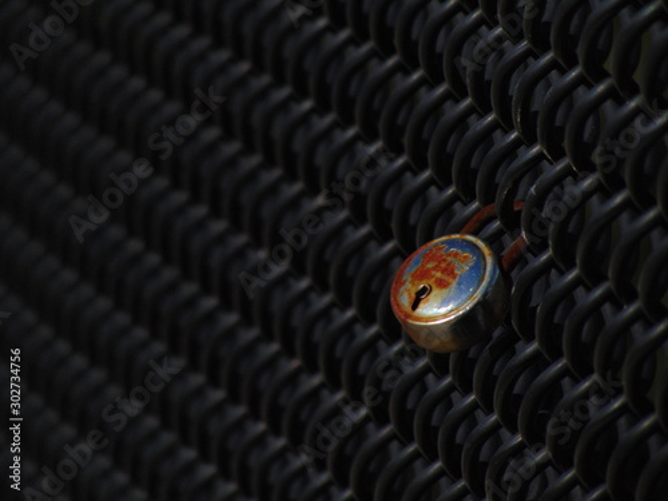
**Can you estimate how wide the padlock actually is?**
approx. 1 inch

